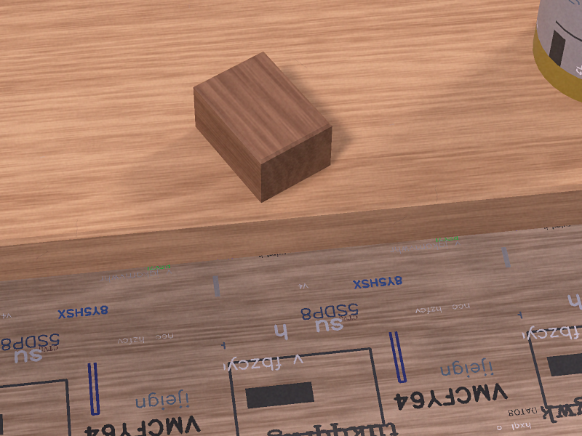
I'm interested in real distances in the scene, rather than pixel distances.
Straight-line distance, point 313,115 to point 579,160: 12.3 cm.
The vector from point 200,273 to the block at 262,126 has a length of 106.8 cm.
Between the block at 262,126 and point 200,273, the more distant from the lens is point 200,273.
